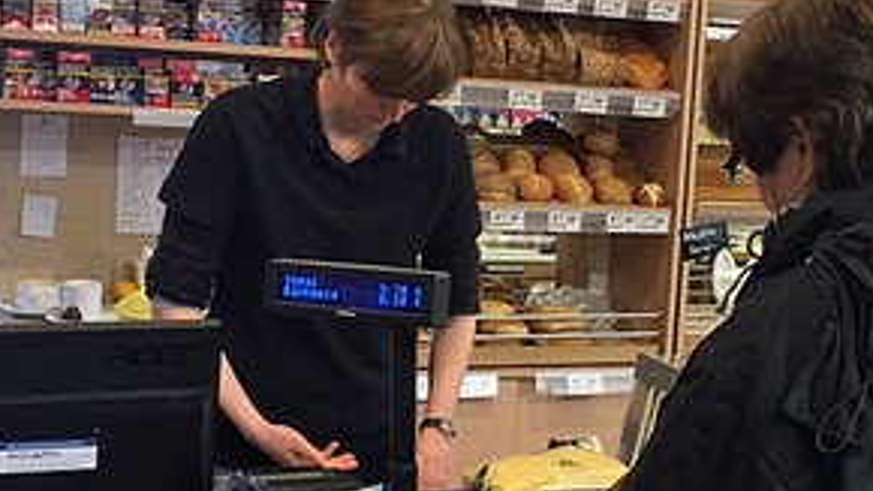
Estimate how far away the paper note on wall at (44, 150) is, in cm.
411.3
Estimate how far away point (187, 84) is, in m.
3.941
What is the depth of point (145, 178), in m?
4.219
